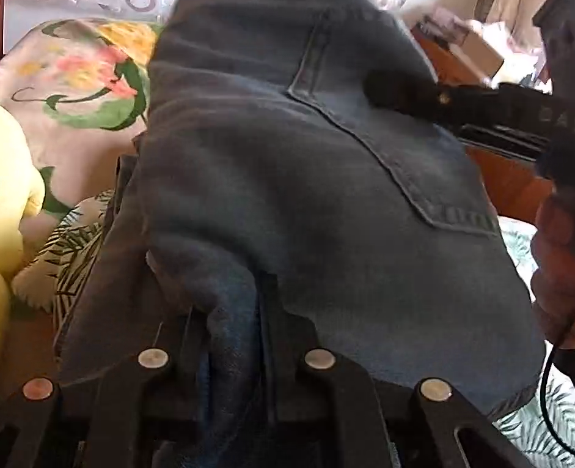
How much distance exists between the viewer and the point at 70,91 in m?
0.62

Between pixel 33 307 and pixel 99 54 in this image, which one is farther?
pixel 99 54

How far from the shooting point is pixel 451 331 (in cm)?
12.3

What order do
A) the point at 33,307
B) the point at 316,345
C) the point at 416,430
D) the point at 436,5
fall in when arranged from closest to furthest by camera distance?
the point at 416,430, the point at 316,345, the point at 33,307, the point at 436,5

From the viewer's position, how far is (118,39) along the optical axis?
2.763 feet

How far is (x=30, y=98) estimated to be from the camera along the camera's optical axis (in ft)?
1.81

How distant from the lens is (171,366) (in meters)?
0.08

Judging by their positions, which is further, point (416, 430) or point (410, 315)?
point (410, 315)

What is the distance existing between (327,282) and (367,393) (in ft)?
0.17

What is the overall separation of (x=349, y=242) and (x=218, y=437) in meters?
0.07

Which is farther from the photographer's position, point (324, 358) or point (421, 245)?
point (421, 245)

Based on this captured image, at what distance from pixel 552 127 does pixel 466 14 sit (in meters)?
2.41

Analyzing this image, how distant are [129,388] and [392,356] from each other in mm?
80

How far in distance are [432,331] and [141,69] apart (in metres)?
0.92

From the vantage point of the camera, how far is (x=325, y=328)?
11.4cm

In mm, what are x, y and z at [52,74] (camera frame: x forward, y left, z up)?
(640, 497, 336)

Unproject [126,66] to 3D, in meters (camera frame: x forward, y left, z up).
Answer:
(0.780, 0.381, 0.397)

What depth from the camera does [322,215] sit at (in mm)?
127

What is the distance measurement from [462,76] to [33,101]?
6.081ft

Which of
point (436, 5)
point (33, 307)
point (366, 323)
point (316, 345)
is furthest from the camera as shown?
point (436, 5)

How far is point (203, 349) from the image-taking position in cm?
8.7

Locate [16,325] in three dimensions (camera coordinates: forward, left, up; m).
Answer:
(0.302, 0.268, -0.101)

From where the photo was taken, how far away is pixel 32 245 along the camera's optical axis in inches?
14.83
